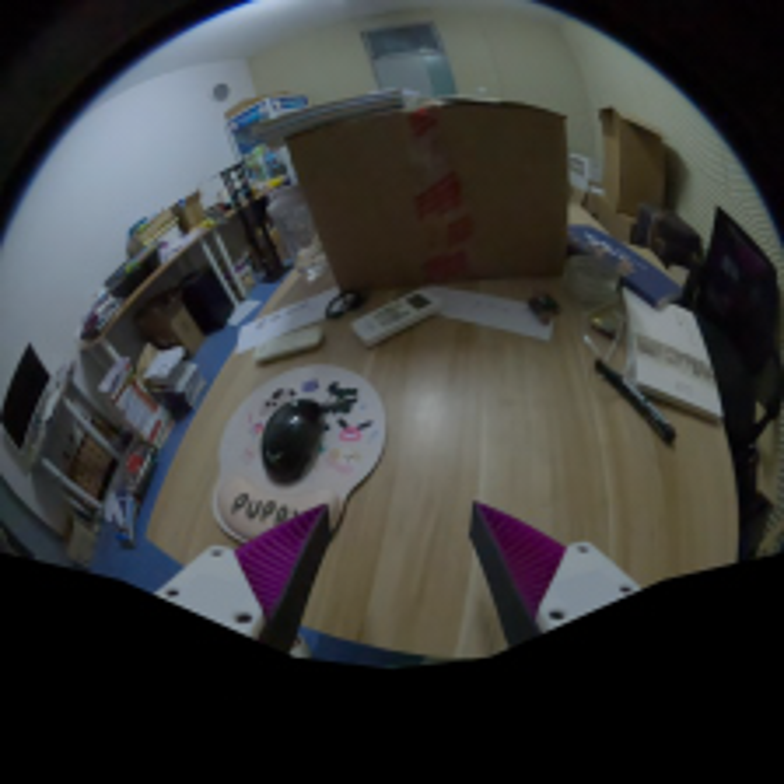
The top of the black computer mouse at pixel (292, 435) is 1.5 inches above the tabletop.
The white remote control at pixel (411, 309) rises 0.8 inches from the tabletop.
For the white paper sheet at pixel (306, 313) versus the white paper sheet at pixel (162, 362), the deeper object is the white paper sheet at pixel (162, 362).
